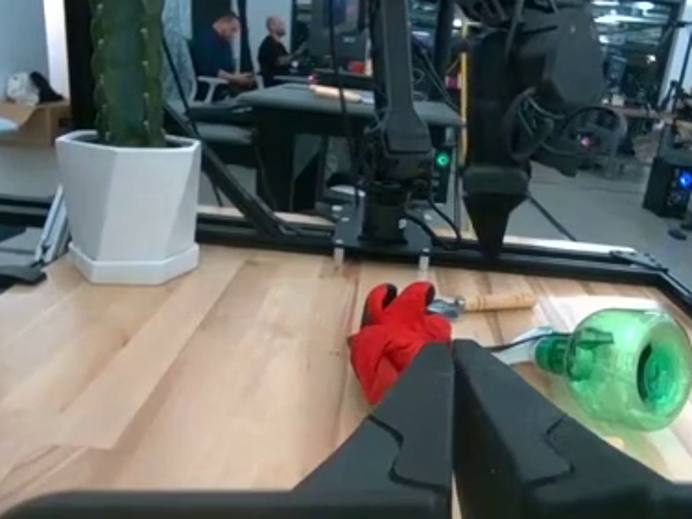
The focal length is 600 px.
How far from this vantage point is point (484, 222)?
558 millimetres

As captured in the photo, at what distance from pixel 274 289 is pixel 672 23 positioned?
605.7cm

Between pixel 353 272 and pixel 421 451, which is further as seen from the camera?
pixel 353 272

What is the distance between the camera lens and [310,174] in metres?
1.33

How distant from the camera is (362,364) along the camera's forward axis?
0.41 metres

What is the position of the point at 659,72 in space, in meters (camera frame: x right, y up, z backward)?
(3.016, 1.791, -5.491)

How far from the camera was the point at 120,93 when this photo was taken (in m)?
0.60

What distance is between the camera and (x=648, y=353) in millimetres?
415

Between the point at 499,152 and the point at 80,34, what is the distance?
48.0 cm

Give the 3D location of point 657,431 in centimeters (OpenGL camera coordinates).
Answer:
(23.9, -13.1, -43.6)

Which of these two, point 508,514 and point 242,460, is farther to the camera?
point 242,460

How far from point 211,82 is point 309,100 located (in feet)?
14.77

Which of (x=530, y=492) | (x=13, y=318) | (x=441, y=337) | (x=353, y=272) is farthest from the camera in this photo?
(x=353, y=272)

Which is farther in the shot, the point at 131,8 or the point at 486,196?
the point at 131,8

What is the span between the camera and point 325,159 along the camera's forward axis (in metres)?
1.29

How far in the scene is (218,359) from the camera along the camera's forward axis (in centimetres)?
49.8

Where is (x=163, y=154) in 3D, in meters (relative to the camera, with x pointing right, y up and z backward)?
(-0.176, 0.102, -0.596)

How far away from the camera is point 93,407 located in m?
0.42

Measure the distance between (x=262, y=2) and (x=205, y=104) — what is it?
191.03 inches

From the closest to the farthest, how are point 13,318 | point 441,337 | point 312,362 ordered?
point 441,337 → point 312,362 → point 13,318

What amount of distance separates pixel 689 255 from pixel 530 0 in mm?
4195

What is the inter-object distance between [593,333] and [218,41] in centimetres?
571.6

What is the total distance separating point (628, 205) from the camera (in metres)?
5.39
